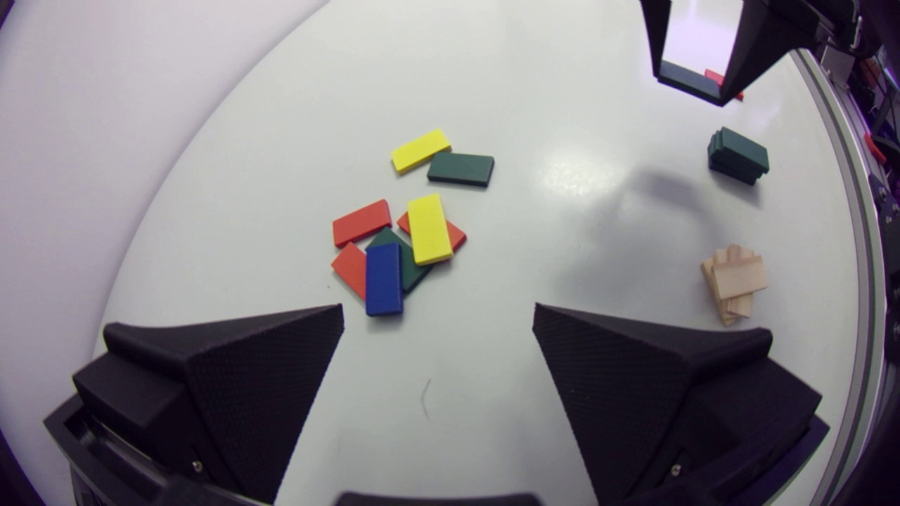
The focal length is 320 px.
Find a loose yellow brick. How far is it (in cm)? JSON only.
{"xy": [420, 150], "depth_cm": 22.4}
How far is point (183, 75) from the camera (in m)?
0.379
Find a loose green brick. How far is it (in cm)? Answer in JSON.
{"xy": [460, 169], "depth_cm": 20.5}
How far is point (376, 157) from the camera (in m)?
0.243
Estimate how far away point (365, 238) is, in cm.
20.8
